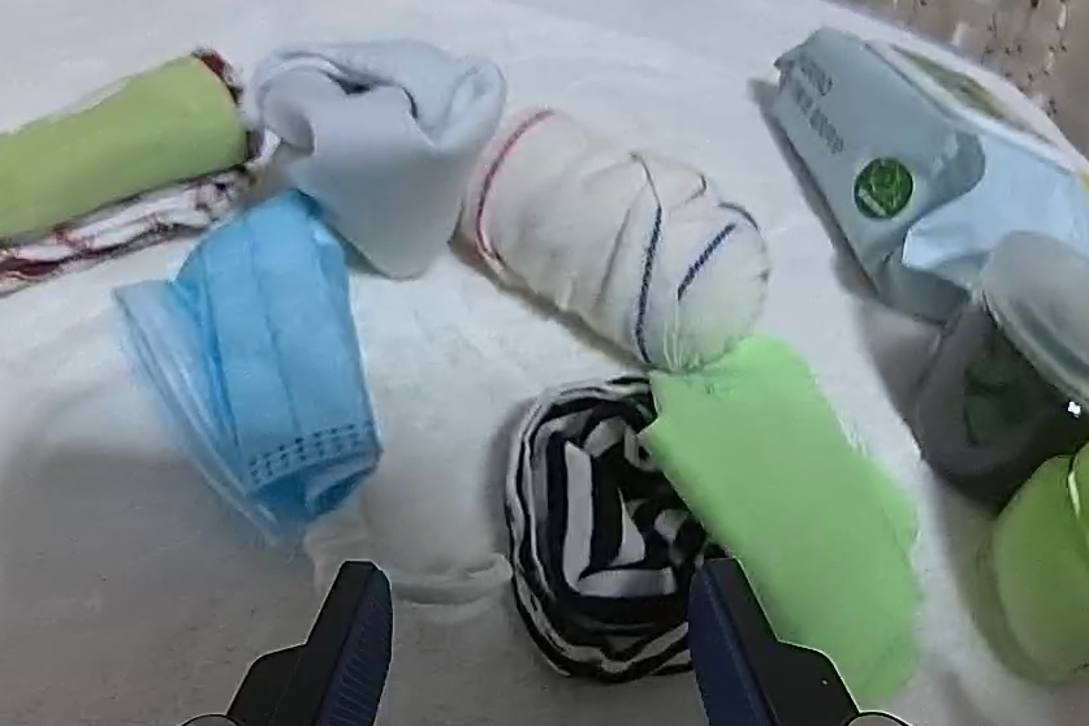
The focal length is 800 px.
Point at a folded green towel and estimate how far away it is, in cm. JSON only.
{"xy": [57, 180], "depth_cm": 16.3}
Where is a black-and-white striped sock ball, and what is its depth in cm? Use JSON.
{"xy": [597, 544], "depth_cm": 14.1}
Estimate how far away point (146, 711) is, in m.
0.118
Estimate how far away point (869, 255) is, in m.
0.259
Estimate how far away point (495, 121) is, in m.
0.172
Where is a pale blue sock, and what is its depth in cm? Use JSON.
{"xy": [383, 154], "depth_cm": 15.3}
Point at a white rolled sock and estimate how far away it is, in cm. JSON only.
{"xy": [617, 232], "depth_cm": 18.5}
